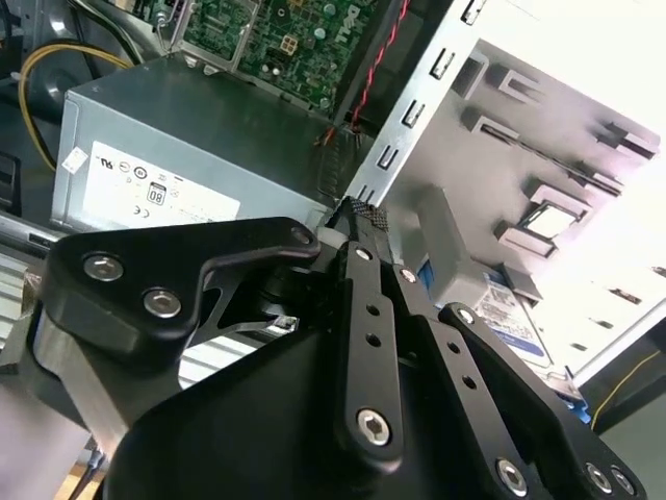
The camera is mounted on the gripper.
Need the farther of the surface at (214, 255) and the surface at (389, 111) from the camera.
The surface at (389, 111)

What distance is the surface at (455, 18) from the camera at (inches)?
Approximately 6.1 inches

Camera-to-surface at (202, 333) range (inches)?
Approximately 3.7 inches

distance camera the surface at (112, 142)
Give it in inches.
Approximately 8.0 inches

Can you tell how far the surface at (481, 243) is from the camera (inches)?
Approximately 15.6 inches

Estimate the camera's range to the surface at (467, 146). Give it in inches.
Approximately 13.7 inches

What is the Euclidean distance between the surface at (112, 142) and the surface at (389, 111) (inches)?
Approximately 5.3 inches

